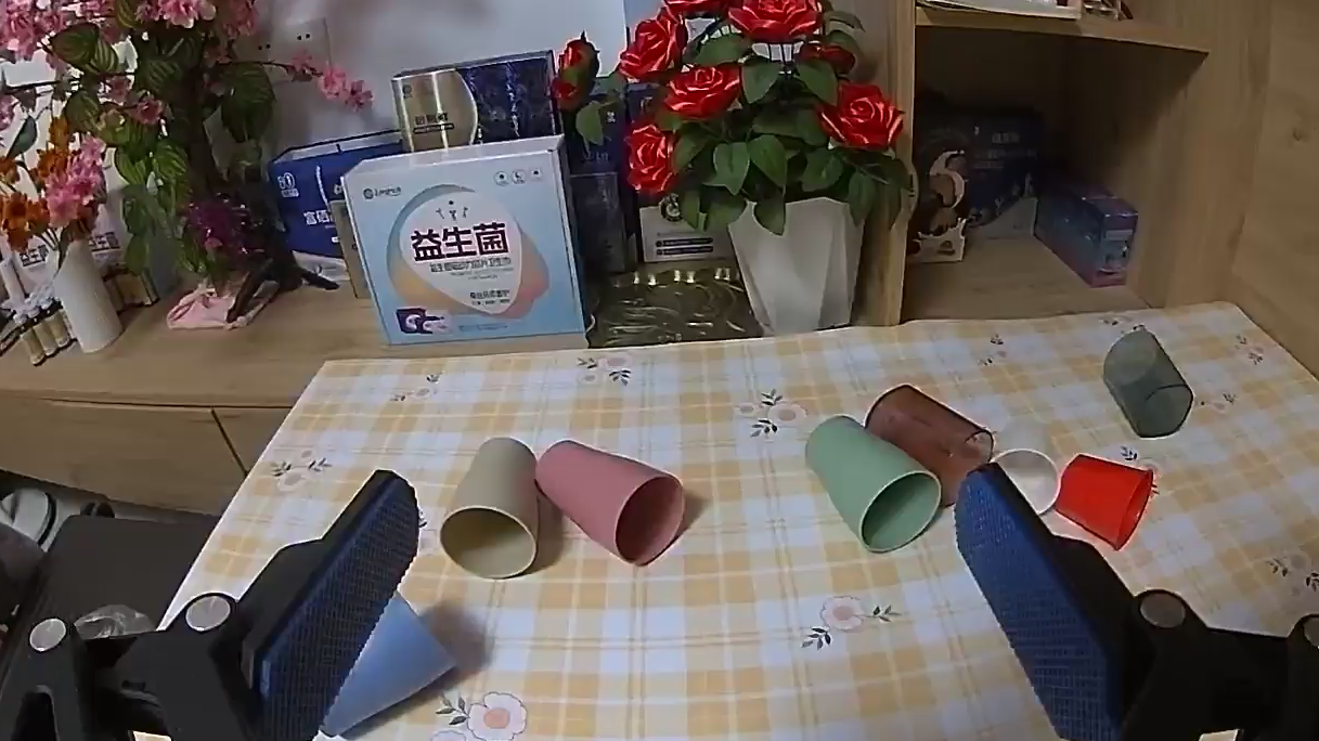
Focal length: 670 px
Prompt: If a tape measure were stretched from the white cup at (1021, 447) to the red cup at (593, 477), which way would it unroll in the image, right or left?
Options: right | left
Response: left

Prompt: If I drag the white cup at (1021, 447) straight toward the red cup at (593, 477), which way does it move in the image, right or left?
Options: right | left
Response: left

